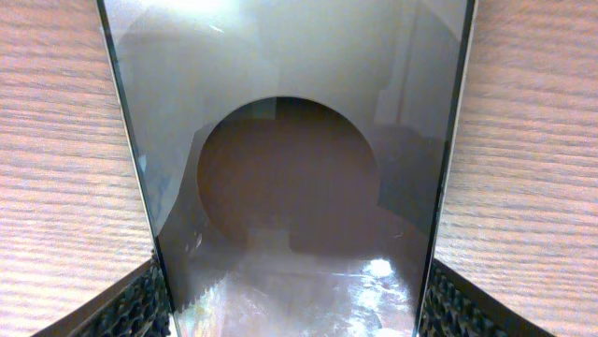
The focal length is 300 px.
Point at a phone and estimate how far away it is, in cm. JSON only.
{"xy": [290, 97], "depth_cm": 8.6}
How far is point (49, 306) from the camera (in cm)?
12.2
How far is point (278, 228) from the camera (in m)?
0.097
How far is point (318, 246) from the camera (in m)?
0.098
